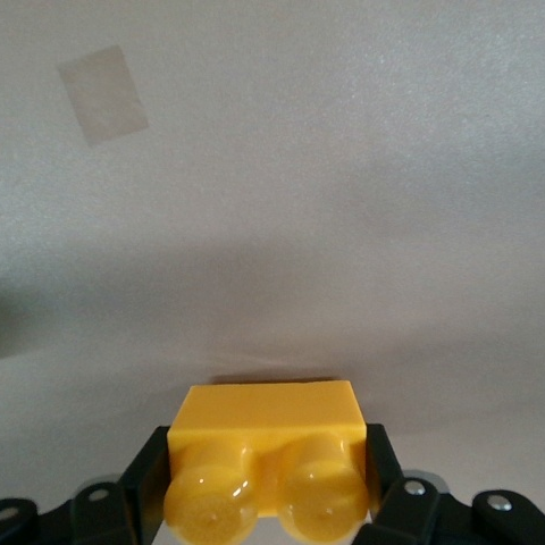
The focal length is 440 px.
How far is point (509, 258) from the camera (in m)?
0.176
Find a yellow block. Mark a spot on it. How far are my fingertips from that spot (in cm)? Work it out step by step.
Where the fingertips would meet: pixel (271, 443), depth ≈ 16.4 cm
Yellow block: pixel (276, 449), depth ≈ 13.5 cm
Forward = object depth − fingertip depth = 13.5 − 16.4 = -2.9 cm
Right of the fingertips ≈ 0.3 cm
Down from the fingertips ≈ -0.9 cm
Straight-line distance = √(forward² + right² + down²) = √((-2.9)² + 0.3² + (-0.9)²) = 3.1 cm
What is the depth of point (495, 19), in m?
0.161
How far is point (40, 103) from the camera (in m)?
0.156
